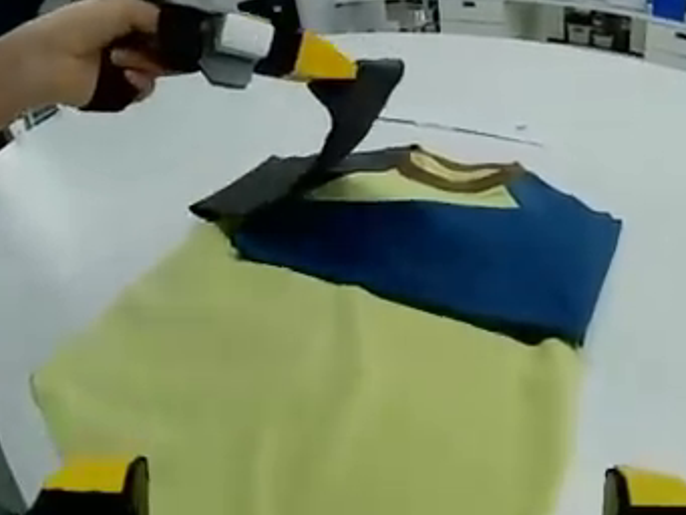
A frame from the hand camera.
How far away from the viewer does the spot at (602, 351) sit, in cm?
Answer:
21.6 centimeters.
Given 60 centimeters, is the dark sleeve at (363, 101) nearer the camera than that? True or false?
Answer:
True.
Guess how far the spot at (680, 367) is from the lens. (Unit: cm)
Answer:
19.0 centimeters.
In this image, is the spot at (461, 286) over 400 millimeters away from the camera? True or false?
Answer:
False.
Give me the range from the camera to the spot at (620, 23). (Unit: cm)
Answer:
326.1 centimeters.
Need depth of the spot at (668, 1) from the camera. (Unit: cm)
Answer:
135.3 centimeters.
